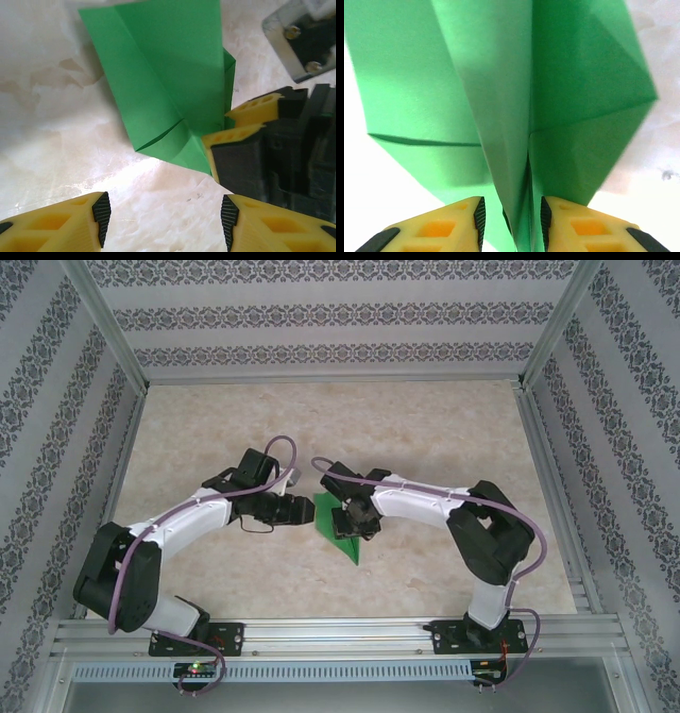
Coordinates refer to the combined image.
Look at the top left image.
How far in front of the tool tip does the green paper near (173, 79) sit along the approach axis, ignoring sideways offset? -> 9.1 centimetres
Please report the left/right offset of the green paper near (173, 79) from the gripper. -> 0.5 centimetres to the right
To point directly at the green paper near (173, 79), which way does the arm need to shift in the wrist camera view, upward or downward? -> up
